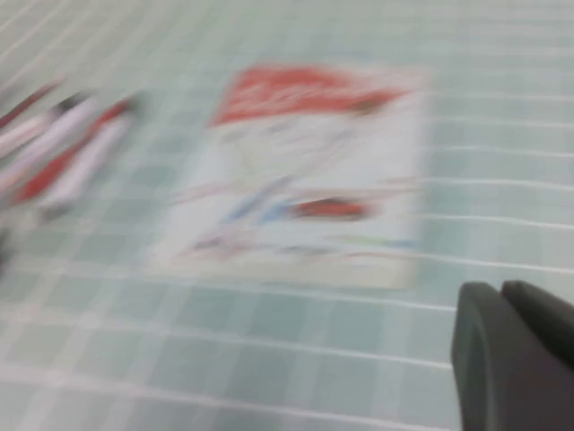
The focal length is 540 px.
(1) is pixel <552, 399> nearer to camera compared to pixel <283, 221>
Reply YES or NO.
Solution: YES
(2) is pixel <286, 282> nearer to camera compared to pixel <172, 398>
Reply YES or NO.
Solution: NO
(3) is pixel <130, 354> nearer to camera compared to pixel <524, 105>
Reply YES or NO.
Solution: YES
